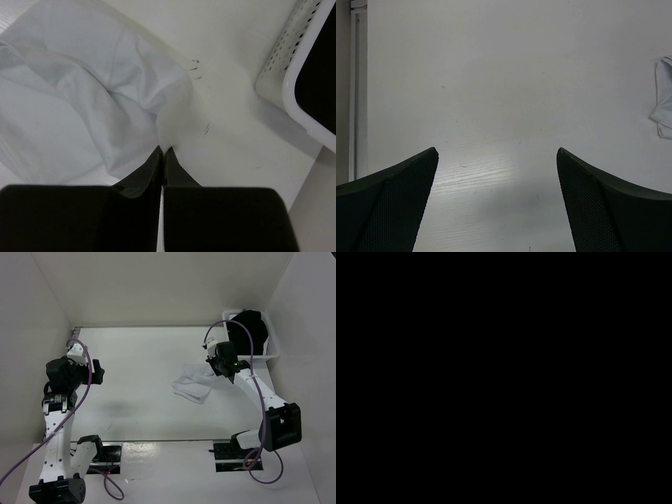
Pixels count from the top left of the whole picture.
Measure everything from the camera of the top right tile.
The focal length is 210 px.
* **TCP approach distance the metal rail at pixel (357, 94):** 24 cm
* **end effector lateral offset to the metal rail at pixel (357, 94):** 30 cm to the left
